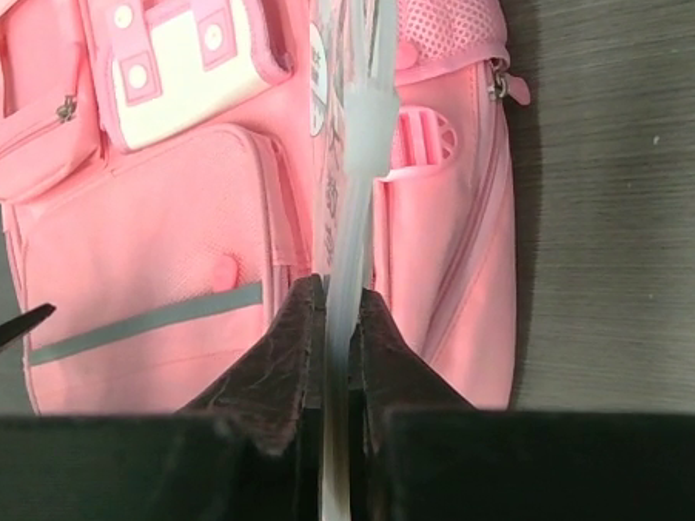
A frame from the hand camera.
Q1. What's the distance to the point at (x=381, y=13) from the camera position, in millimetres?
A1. 101 mm

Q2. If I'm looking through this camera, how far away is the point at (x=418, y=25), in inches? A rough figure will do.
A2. 12 in

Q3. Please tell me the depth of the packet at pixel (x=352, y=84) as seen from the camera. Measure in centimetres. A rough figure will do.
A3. 11 cm

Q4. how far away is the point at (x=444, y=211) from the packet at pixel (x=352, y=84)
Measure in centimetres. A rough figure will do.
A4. 19 cm

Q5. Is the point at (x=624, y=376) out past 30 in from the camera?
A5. Nope

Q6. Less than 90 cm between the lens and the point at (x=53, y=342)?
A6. Yep

